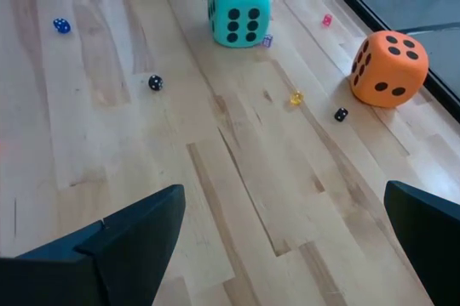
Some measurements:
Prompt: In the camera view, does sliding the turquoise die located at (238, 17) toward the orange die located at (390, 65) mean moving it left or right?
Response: right

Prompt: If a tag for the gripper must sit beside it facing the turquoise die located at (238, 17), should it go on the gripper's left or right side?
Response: left

